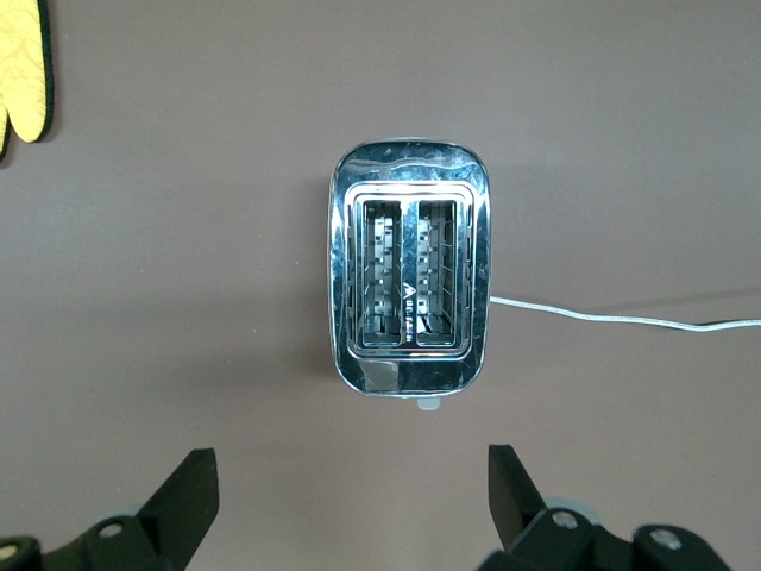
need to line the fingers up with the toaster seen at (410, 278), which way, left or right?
right
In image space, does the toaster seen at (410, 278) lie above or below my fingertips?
above
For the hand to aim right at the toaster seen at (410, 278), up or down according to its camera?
up
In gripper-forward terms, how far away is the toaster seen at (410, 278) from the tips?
11.0 in
